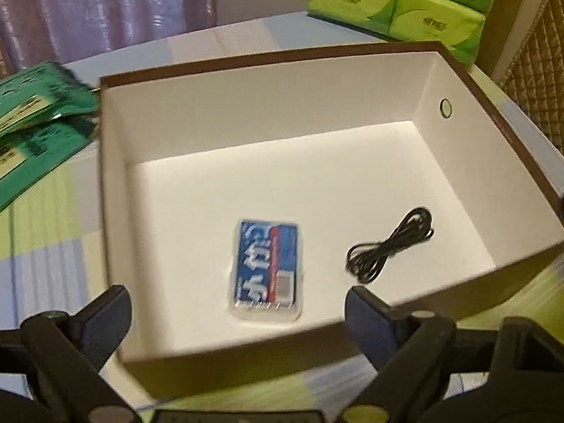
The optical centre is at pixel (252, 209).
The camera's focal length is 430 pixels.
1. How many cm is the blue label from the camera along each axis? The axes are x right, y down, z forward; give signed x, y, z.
(2.1, 6.5, 34.0)
